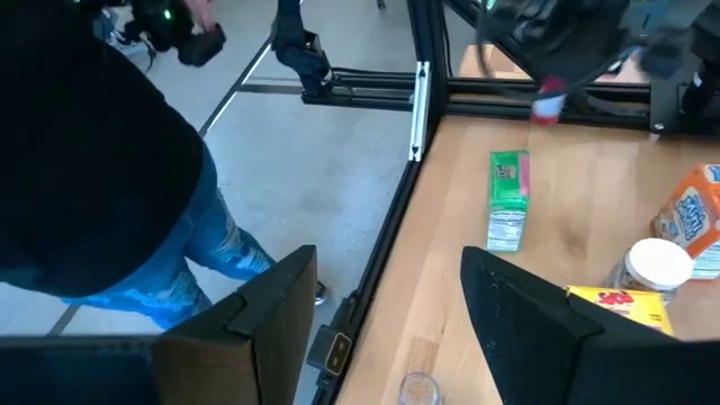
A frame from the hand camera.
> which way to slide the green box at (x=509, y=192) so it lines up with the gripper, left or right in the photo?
Left.
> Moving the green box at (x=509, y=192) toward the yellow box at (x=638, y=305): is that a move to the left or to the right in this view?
Right.
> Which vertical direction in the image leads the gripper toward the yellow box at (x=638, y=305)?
Down.
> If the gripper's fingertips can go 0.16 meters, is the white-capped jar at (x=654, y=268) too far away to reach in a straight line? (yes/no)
Yes.
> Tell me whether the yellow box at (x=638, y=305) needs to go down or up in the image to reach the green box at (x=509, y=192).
Up.
